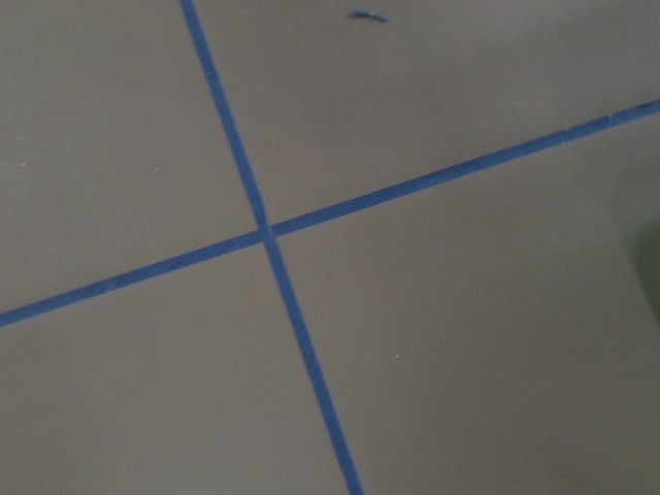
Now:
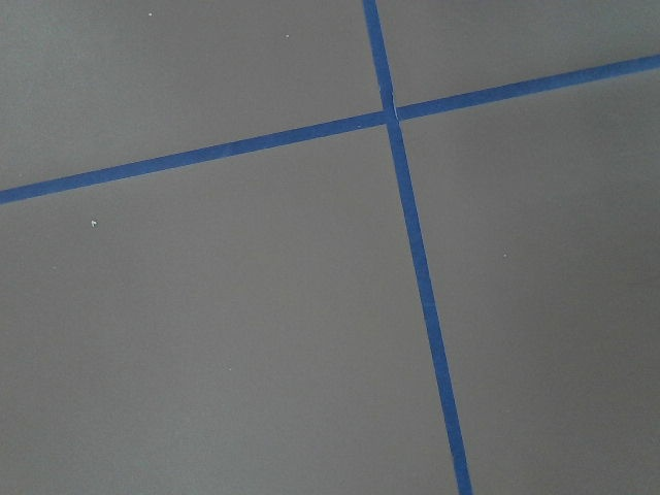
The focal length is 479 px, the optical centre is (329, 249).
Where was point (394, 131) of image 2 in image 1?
[271, 247]
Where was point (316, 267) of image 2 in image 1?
[210, 391]
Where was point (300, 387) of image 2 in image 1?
out of view
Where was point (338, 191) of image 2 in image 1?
[224, 312]
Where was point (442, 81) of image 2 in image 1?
[312, 195]
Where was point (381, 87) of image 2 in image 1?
[254, 207]
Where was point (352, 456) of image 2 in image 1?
out of view
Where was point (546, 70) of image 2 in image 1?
[409, 173]
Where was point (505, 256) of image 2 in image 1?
[394, 358]
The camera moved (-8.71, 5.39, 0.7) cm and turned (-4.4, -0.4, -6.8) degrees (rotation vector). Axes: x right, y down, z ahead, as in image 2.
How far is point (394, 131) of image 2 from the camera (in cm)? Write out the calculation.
Same point in image 1: (271, 247)
Lens distortion: small
With the camera's turn undone = (271, 247) rotated by (4.4, 0.4, 6.8) degrees = (277, 204)
Disparity in x = 277 - 394 = -117 px
Pixels from centre = 277 - 329 = -52 px
Depth = (focal length × move right - pixels from centre × move ahead) / disparity = (479 × (-8.71) - (-52) × 0.7) / (-117) = (-4172.09 - (-36.4)) / (-117) = -4135.69 / (-117) = 35.3 cm
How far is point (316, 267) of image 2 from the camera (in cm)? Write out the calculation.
Same point in image 1: (210, 391)
Lens distortion: small
With the camera's turn undone = (210, 391) rotated by (4.4, 0.4, 6.8) degrees = (202, 337)
Disparity in x = 202 - 316 = -114 px
Pixels from centre = 202 - 329 = -127 px
Depth = (focal length × move right - pixels from centre × move ahead) / disparity = (479 × (-8.71) - (-127) × 0.7) / (-114) = (-4172.09 - (-88.9)) / (-114) = -4083.19 / (-114) = 35.8 cm
